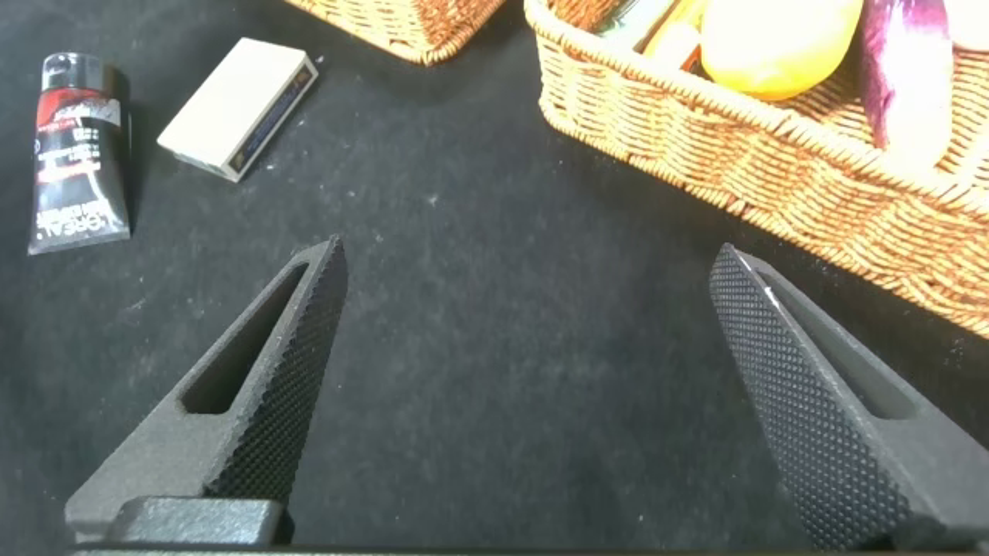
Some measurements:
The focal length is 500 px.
Operator: Figure out the length of the card box.
a) 23 millimeters
b) 48 millimeters
c) 97 millimeters
d) 197 millimeters
Robot: c
Operator: I want to know how far the card box is from the camera.
a) 315 millimeters
b) 2304 millimeters
c) 612 millimeters
d) 1187 millimeters
Robot: a
Operator: how far away is the tube from the camera in this shot
a) 220 millimeters
b) 154 millimeters
c) 449 millimeters
d) 314 millimeters
Robot: d
